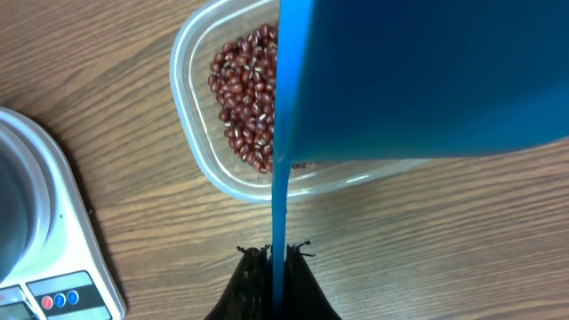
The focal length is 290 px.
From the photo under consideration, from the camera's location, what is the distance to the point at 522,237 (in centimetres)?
21.5

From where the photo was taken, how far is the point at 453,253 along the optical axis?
224 mm

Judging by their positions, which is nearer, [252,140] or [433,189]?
[252,140]

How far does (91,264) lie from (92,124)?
4.77 inches

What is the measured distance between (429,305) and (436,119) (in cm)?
15.6

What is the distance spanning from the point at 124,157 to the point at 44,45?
11.7cm

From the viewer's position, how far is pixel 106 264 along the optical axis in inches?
10.58

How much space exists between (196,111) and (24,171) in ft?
0.531

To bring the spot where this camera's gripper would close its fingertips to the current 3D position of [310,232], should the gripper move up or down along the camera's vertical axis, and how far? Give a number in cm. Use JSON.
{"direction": "down", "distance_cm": 2.6}

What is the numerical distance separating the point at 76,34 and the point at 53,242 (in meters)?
0.179

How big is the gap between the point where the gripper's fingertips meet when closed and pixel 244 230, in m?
0.156

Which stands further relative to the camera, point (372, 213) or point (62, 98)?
point (62, 98)

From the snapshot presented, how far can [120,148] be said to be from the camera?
250 mm

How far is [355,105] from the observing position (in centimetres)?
18.1

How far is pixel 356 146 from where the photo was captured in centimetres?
17.8

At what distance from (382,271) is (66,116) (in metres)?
0.303

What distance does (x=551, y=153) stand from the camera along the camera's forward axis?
8.05 inches

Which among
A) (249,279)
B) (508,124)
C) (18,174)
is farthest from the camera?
(18,174)

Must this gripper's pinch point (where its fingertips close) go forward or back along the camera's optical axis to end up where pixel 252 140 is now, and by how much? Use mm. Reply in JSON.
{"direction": "forward", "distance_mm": 90}

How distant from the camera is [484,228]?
218 mm

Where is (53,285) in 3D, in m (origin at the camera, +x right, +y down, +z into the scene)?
(-0.204, 0.114, 0.256)

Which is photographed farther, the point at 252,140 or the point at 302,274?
the point at 252,140

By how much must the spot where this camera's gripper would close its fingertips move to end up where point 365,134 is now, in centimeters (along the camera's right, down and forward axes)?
(5.2, -5.0, 8.3)

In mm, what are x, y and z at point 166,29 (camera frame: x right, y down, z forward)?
(-93, -103, 230)

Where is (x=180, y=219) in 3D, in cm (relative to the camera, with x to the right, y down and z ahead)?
(-8.9, 5.3, 25.2)

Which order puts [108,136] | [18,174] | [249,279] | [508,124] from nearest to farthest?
[249,279]
[508,124]
[18,174]
[108,136]

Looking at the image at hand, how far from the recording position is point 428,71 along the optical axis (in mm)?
181
